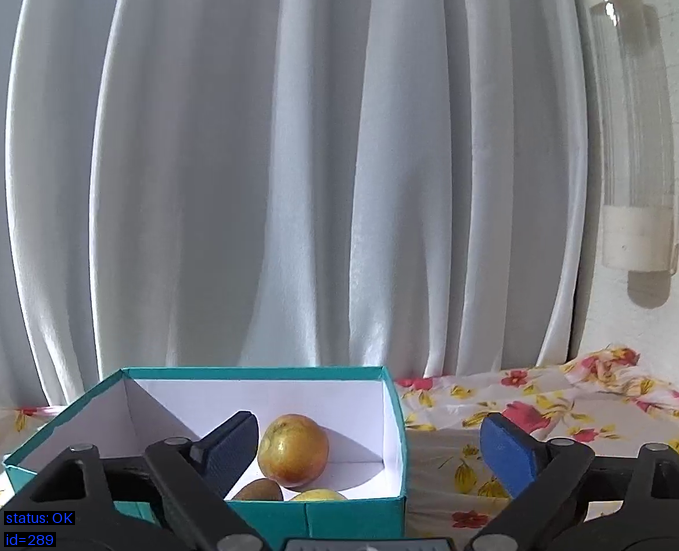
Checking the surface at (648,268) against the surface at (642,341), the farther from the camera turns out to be the surface at (642,341).
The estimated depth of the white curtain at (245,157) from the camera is 52.7 cm.
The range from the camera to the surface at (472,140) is 54.8 cm.
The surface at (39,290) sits 46.8 cm from the camera.
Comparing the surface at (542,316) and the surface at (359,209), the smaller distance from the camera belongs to the surface at (359,209).
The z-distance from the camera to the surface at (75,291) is 50.4 cm.
